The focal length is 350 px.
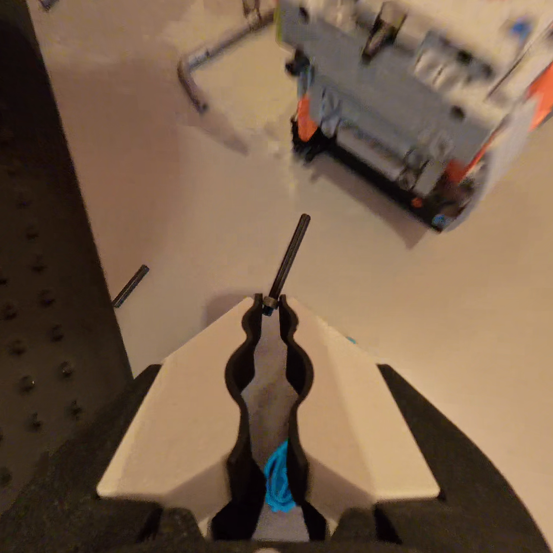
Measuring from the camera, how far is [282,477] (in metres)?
0.167

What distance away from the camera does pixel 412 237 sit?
0.208 meters

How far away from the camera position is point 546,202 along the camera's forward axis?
20.5 cm

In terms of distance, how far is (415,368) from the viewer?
18.6 centimetres

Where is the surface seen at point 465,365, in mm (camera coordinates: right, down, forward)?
(103, 50, 184)

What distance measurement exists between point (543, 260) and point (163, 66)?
266 mm

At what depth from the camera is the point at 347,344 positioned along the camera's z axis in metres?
0.101

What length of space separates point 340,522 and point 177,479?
0.030 meters

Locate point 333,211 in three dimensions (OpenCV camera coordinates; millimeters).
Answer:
(35, -36, 218)

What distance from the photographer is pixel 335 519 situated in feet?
0.214

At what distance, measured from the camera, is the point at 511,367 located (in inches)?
7.14

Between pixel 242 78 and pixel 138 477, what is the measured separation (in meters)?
0.250

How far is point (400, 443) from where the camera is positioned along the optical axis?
0.068 m

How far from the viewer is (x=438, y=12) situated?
11.8cm

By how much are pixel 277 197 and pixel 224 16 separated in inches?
5.36

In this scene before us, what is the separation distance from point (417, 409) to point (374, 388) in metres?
0.011

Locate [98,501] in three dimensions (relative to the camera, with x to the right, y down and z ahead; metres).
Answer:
(-0.031, 0.040, 0.056)
